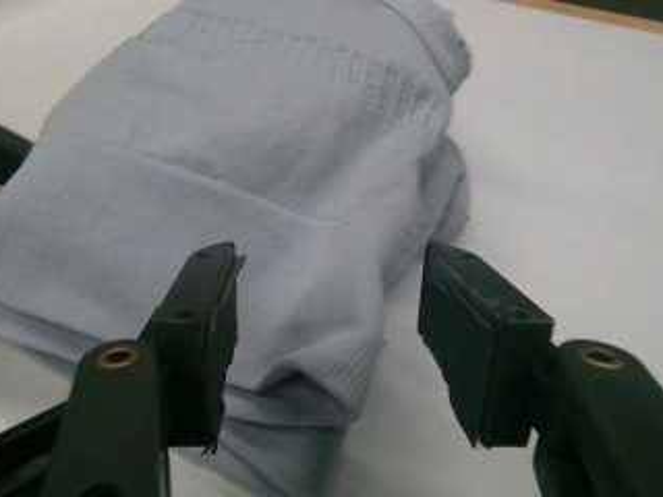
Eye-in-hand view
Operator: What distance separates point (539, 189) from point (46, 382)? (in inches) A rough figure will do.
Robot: The real-world distance between point (539, 189) and point (46, 382) is approximately 9 in.
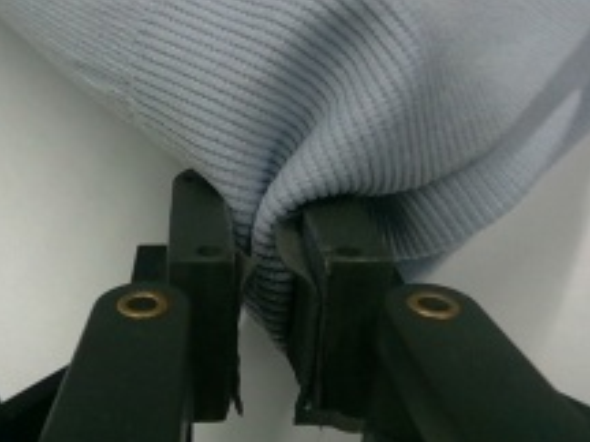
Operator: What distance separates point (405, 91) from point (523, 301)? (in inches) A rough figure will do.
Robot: The real-world distance between point (405, 91) and point (523, 301) is approximately 2 in.
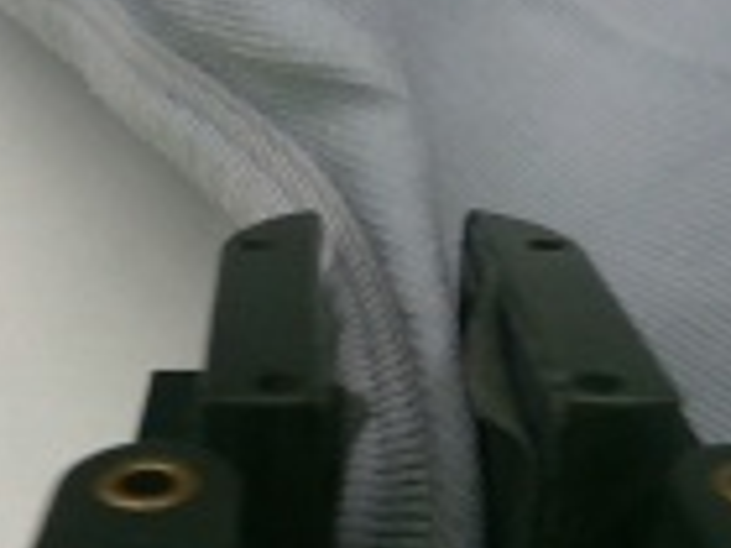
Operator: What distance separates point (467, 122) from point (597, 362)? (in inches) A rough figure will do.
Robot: The real-world distance between point (467, 122) and point (597, 362) is approximately 3 in.
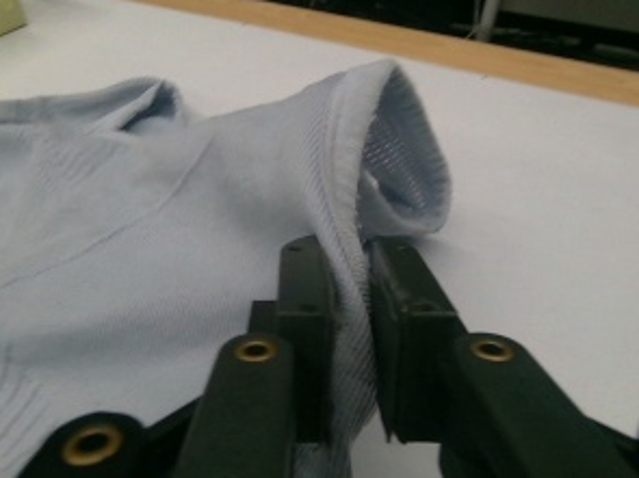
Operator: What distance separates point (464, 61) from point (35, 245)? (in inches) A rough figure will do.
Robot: The real-world distance between point (464, 61) and point (35, 245) is approximately 13 in.
